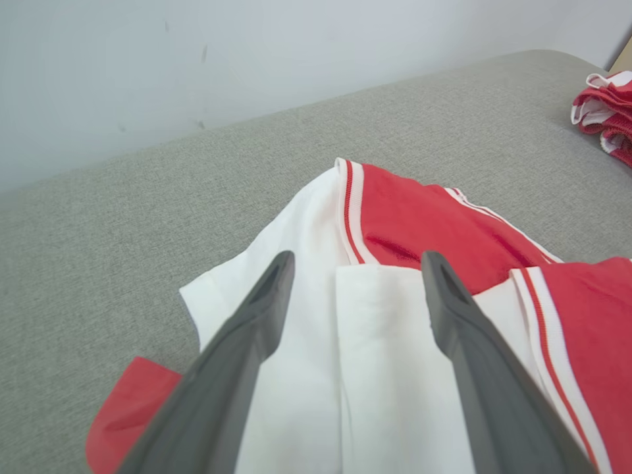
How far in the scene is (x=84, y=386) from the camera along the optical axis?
15.4cm

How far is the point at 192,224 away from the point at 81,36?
267 mm

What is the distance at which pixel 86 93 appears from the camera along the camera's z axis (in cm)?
36.1

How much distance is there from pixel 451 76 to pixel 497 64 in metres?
0.098

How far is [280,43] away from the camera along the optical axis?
0.418m

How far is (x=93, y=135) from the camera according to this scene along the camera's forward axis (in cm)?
39.3

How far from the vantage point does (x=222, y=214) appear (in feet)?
0.711

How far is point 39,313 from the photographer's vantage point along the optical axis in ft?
0.582

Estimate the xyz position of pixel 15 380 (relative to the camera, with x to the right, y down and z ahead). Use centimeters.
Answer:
(-13.8, 6.6, 15.7)

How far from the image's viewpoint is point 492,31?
0.577 metres

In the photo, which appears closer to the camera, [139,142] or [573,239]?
[573,239]

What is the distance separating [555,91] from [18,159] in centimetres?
62.4

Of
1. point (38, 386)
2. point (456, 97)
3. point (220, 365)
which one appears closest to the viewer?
point (220, 365)

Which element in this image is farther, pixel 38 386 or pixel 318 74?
pixel 318 74

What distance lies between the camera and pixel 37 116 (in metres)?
0.354

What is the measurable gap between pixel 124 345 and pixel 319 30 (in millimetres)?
435

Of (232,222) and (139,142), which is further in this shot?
(139,142)

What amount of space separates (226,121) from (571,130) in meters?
0.422

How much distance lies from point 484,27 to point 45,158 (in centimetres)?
72.0

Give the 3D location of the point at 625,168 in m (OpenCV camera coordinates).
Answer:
(0.284, -0.063, 0.259)

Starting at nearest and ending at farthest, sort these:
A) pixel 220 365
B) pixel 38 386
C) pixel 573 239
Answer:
pixel 220 365 → pixel 38 386 → pixel 573 239

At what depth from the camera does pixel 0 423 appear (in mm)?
146

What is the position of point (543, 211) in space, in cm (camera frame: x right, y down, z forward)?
(16.8, -1.9, 22.0)
